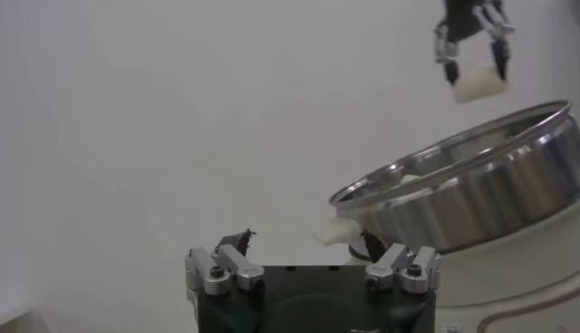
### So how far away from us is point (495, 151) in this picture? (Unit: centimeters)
The depth is 25.1 cm.

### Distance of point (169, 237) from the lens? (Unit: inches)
I'd say 24.2 in.

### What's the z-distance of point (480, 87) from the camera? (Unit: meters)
It's roughly 0.423 m from the lens.

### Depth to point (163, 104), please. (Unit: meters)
Looks like 0.627 m.

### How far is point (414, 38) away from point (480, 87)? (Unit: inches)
roughly 15.4 in

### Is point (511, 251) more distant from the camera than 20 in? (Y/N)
N

